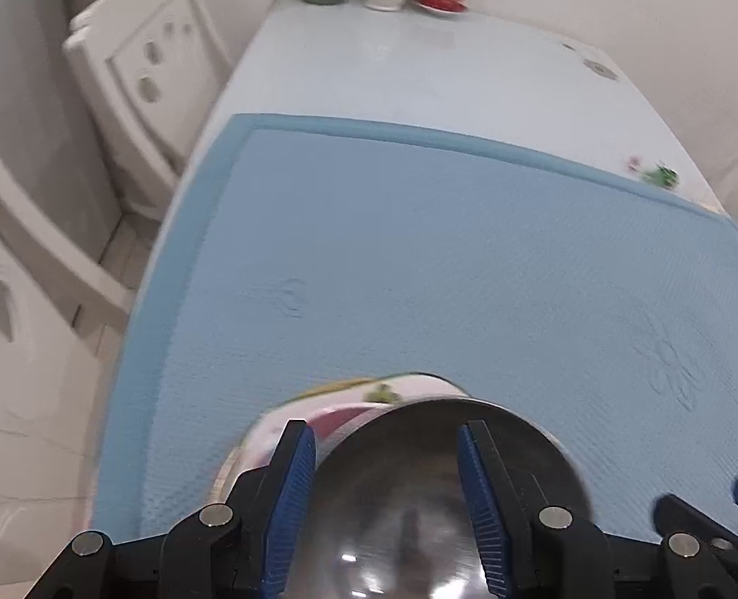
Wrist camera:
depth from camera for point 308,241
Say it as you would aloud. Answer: Thirty-six centimetres
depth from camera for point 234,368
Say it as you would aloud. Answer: Twenty-nine centimetres
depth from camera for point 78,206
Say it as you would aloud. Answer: One hundred two centimetres
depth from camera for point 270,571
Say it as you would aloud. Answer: Seven centimetres
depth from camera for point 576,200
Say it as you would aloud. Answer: Forty-four centimetres
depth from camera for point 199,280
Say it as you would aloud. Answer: Thirty-two centimetres
